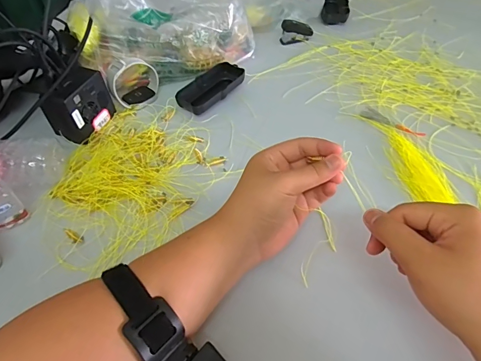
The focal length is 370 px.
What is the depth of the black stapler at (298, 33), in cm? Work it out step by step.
Edge pixels: (282, 32), (313, 32)
Real span ≈ 5.5 cm
Span in pixels = 313 - 282 = 31 px
Depth = focal length · real span / span in pixels = 370 · 5.5 / 31 = 65.6 cm
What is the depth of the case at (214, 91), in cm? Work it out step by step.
Edge pixels: (181, 107), (239, 67)
Real span ≈ 10.6 cm
Span in pixels = √((239 - 181)² + (107 - 67)²) = 70 px
Depth = focal length · real span / span in pixels = 370 · 10.6 / 70 = 56.0 cm
